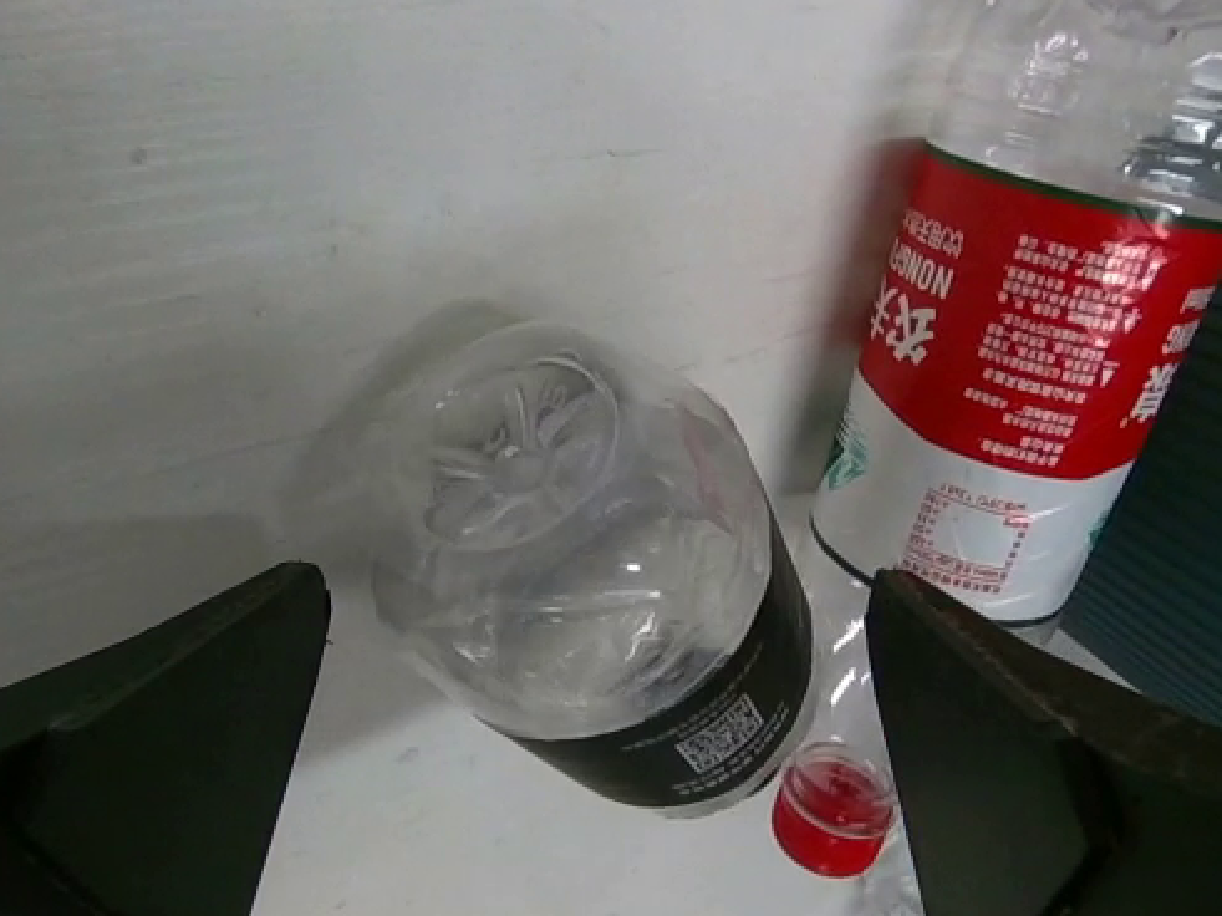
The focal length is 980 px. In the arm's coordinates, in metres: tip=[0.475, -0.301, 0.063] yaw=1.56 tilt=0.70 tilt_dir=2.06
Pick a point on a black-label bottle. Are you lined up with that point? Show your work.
Black-label bottle: at (596, 596)
Going straight down, the gripper lands at: (590, 587)
Error right in the picture ≈ -0.002 m
Error up in the picture ≈ 0.002 m
Picture right, in the arm's axes = (cos(yaw), sin(yaw)) = (cos(1.56), sin(1.56)) = (0.011, 1.000)
Picture up, in the arm's axes = (-sin(yaw), cos(yaw)) = (-1.000, 0.011)
Move = error right · picture right + error up · picture up = -0.002 · (0.011, 1.000) + 0.002 · (-1.000, 0.011) = (-0.002, -0.002) m
Goal = tip + move = (0.475, -0.301) + (-0.002, -0.002) = (0.473, -0.303) m
Length of the move = √((-0.002)² + (-0.002)²) = 0.003 m
Lined up (within 0.02 m)? 0.003 < 0.02, so yes
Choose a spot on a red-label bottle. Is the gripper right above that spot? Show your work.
Red-label bottle: at (1019, 369)
Going straight down, the gripper lands at: (590, 587)
Error right in the picture ≈ 0.097 m
Error up in the picture ≈ 0.010 m
Picture right, in the arm's axes = (cos(yaw), sin(yaw)) = (cos(1.56), sin(1.56)) = (0.011, 1.000)
Picture up, in the arm's axes = (-sin(yaw), cos(yaw)) = (-1.000, 0.011)
Move = error right · picture right + error up · picture up = 0.097 · (0.011, 1.000) + 0.010 · (-1.000, 0.011) = (-0.009, 0.097) m
Goal = tip + move = (0.475, -0.301) + (-0.009, 0.097) = (0.466, -0.204) m
Length of the move = √((-0.009)² + 0.097²) = 0.097 m
Lined up (within 0.02 m)? 0.097 ≥ 0.02, so no
